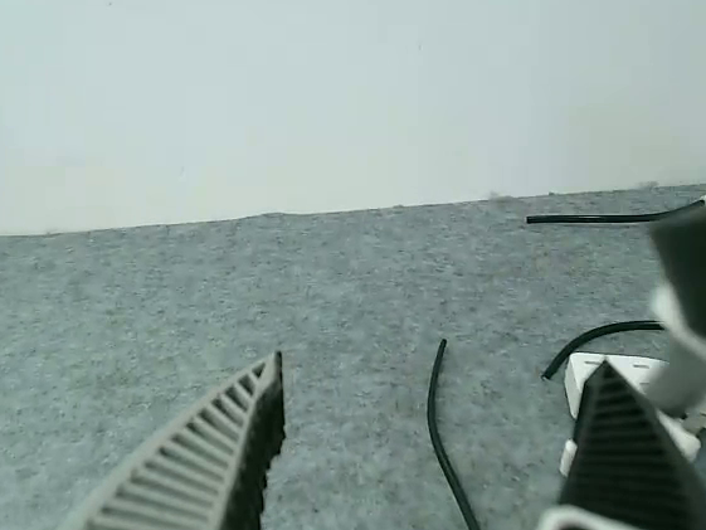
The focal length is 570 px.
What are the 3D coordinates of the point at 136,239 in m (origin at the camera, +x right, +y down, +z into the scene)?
(-0.176, -0.020, 0.462)

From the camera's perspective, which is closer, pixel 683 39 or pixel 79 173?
pixel 683 39

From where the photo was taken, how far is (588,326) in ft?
1.08

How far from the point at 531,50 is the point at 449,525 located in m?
0.33

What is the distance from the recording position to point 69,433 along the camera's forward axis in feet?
0.96

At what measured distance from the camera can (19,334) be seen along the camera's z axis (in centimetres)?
36.8

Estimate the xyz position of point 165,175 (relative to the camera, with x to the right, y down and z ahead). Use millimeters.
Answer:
(-153, -73, 462)

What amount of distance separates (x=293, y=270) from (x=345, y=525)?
202 millimetres

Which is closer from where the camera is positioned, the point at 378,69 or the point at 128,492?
the point at 128,492

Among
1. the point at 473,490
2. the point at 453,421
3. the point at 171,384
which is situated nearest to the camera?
the point at 473,490

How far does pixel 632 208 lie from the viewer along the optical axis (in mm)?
442

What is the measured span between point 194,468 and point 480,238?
1.175 ft

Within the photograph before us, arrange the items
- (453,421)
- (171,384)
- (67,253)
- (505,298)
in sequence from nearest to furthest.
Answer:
(453,421) → (171,384) → (505,298) → (67,253)

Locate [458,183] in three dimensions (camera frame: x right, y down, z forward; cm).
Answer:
(8.6, -6.7, 46.6)

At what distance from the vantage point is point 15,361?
13.59 inches

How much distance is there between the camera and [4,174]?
461 millimetres

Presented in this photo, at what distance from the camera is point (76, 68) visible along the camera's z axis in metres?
0.42

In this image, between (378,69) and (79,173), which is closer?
(378,69)

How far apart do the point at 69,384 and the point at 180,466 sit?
275 millimetres

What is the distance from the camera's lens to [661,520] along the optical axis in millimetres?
78

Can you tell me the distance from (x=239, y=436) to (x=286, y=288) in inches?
11.53

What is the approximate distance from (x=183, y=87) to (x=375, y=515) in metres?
0.33

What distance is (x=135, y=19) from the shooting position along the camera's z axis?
1.317ft
